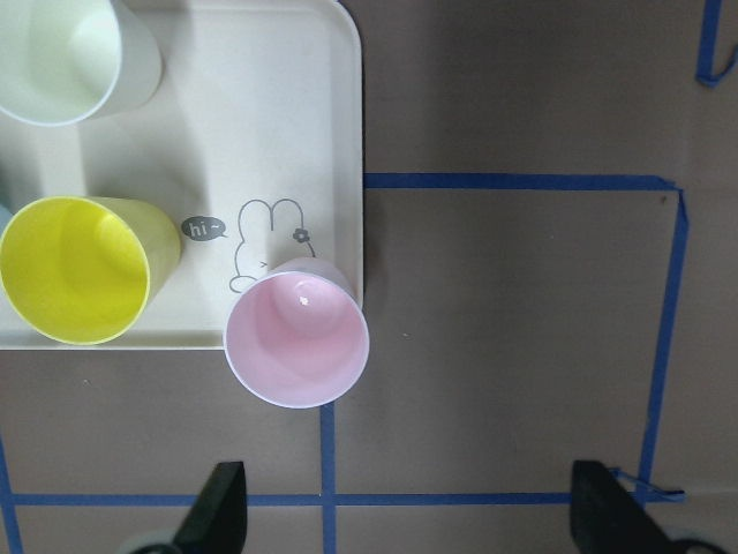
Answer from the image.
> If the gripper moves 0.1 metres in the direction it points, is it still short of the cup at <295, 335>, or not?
yes
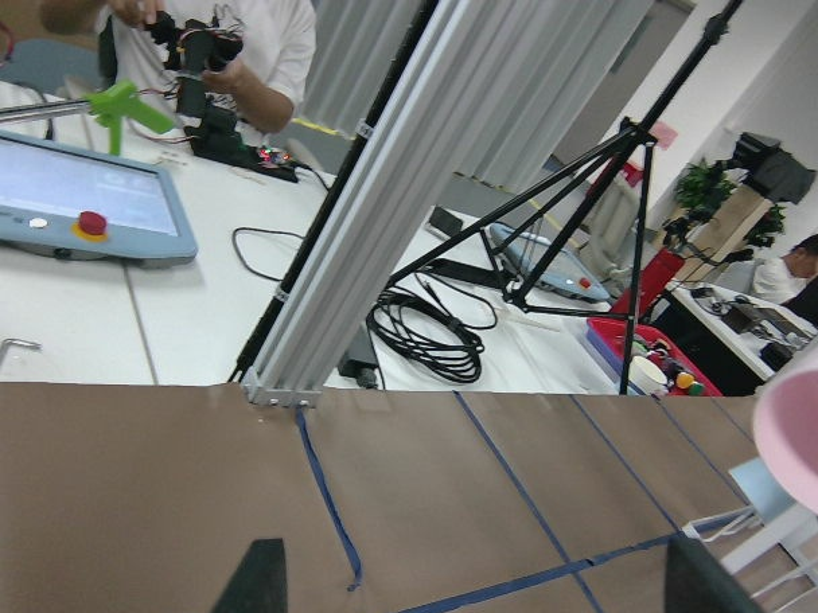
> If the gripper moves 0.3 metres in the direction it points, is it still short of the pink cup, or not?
no
